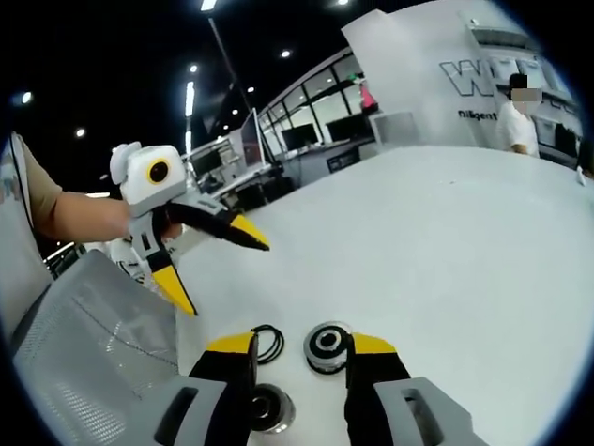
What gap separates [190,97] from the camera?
7.376 ft

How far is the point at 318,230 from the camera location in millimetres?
358

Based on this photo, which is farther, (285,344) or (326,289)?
(326,289)

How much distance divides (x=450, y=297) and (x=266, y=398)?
182 mm

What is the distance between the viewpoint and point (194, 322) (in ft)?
0.744

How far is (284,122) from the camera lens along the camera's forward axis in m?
4.151

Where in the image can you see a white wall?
(410, 54)

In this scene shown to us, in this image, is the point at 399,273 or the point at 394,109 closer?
the point at 399,273

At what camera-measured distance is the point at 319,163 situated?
2045 millimetres

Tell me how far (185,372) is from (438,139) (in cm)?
239.3

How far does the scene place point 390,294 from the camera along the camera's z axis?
174 millimetres

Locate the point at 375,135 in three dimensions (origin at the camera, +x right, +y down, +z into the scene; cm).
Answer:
(68.6, -78.0, 153.3)

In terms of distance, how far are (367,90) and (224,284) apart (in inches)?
96.49

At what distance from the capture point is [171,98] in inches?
86.71

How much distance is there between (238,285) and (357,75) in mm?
3409

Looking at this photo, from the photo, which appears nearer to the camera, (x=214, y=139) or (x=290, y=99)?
(x=290, y=99)

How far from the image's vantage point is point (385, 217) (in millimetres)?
318

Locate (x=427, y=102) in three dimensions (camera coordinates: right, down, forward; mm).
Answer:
(1336, -1282, 1449)
